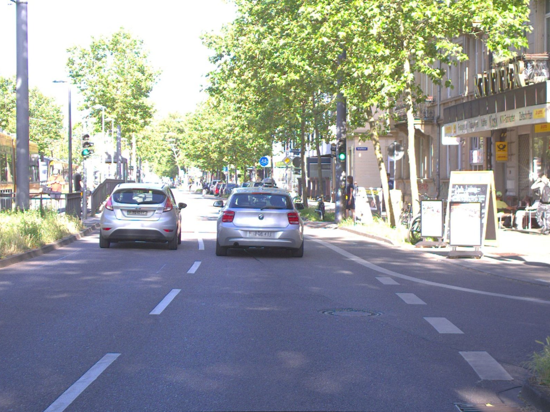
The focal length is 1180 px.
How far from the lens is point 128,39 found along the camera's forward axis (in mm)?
72968

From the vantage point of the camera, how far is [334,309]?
14.5 metres

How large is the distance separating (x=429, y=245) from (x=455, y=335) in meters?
16.5

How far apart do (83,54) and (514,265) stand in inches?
2064

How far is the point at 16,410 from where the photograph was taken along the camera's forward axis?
780 cm

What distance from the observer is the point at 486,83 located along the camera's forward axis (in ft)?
132

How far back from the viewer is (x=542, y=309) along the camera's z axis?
49.4ft

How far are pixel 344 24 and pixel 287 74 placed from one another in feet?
14.0

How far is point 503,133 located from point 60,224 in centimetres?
2156

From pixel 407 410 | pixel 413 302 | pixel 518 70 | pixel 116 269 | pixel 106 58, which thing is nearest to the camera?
pixel 407 410

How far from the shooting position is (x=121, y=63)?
73175mm

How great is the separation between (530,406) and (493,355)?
8.36ft

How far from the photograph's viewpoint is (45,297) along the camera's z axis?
15065mm

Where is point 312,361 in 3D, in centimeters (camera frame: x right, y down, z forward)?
(32, 134, 1021)

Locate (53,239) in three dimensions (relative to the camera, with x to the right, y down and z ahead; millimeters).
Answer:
(-4504, 669, 23901)

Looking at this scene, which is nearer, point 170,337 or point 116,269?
point 170,337

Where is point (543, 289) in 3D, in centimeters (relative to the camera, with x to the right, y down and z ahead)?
(414, 128, 1814)

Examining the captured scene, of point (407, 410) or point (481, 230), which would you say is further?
point (481, 230)

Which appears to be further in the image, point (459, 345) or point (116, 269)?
point (116, 269)

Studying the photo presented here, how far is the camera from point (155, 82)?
70169 mm

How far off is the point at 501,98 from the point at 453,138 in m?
9.81

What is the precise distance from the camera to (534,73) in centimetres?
3533

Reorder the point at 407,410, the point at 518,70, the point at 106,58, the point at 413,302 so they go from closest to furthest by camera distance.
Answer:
the point at 407,410 < the point at 413,302 < the point at 518,70 < the point at 106,58
